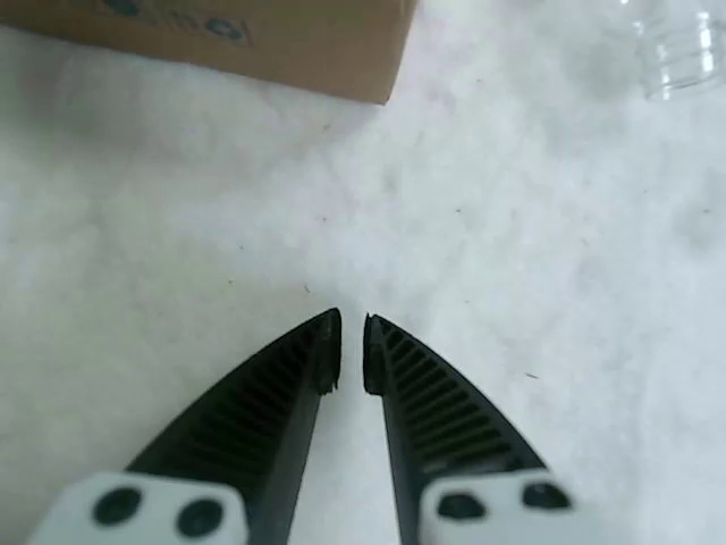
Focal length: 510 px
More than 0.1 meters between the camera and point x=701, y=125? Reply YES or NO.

YES

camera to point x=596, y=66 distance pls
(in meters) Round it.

0.16 meters

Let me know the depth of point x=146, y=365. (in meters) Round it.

0.15 meters

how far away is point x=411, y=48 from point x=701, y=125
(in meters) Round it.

0.09 meters

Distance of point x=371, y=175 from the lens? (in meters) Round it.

0.15 meters

